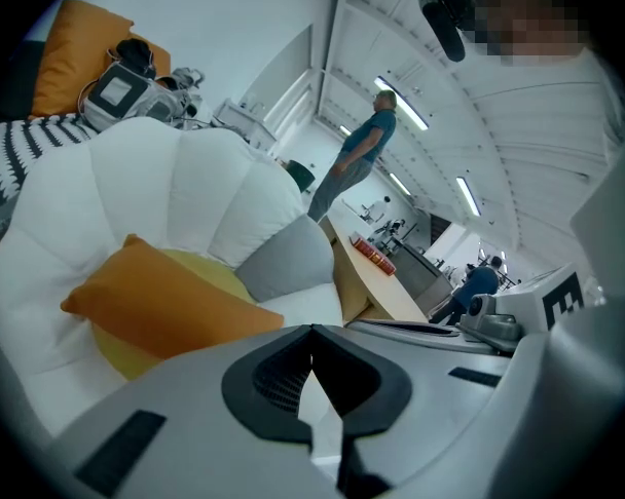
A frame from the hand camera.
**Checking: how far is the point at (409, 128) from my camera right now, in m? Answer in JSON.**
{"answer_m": 2.57}

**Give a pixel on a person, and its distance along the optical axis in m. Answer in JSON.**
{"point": [356, 152], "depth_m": 1.10}

